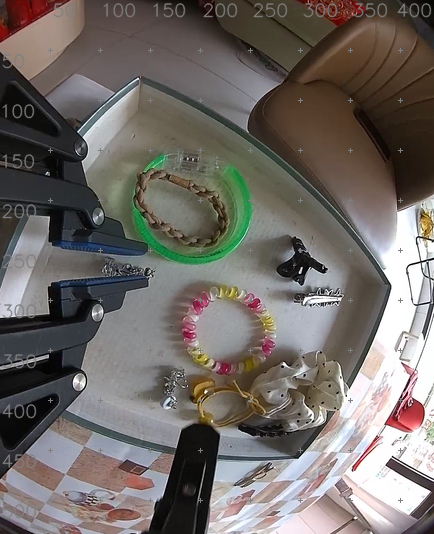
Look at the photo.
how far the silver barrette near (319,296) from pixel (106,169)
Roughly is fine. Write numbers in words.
nineteen centimetres
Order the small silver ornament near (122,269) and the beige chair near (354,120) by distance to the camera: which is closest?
the small silver ornament
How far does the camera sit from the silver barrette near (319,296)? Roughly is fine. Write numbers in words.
seventeen centimetres
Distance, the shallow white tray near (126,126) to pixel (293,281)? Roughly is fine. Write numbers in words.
seventeen centimetres
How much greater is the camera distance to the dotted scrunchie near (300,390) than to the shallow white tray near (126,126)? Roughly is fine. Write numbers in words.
three centimetres
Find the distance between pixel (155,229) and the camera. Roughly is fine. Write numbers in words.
thirteen centimetres
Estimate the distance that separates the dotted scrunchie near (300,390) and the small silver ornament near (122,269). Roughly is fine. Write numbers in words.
sixteen centimetres
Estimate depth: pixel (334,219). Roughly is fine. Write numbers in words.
sixteen centimetres
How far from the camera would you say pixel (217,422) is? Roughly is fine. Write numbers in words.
sixteen centimetres
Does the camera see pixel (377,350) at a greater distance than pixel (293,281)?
yes
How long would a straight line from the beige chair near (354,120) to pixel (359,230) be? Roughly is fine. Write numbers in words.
thirty-one centimetres
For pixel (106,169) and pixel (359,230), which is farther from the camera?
pixel (359,230)
